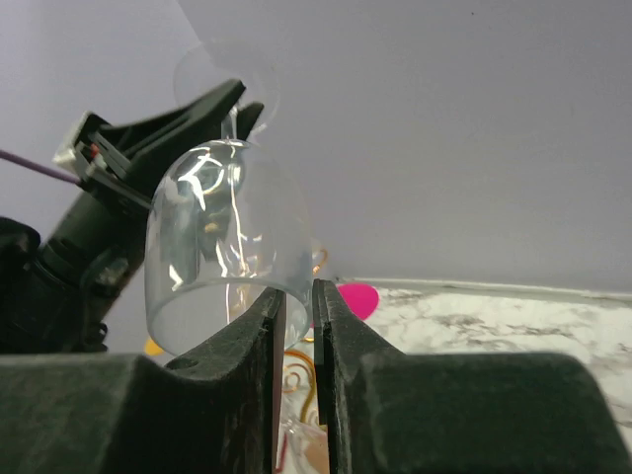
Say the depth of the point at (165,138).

Roughly 223 mm from the viewpoint.

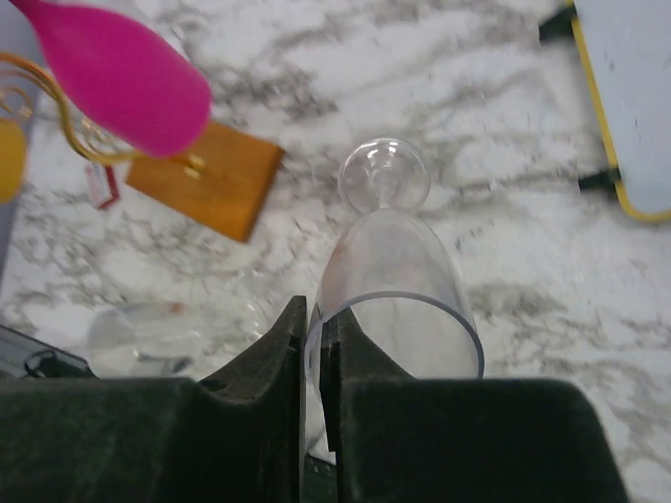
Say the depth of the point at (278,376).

Roughly 78 mm from the viewpoint.

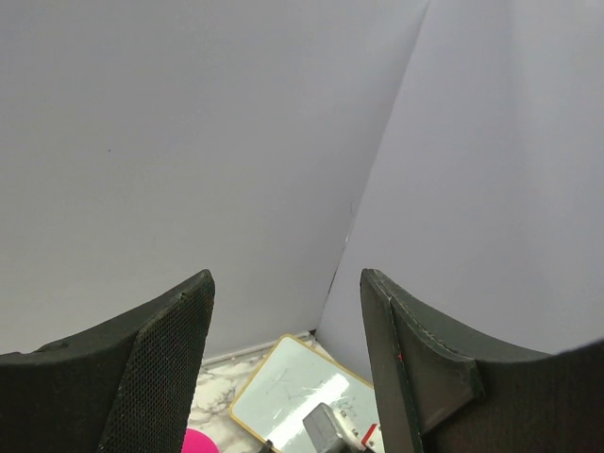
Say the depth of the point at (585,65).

Roughly 612 mm from the viewpoint.

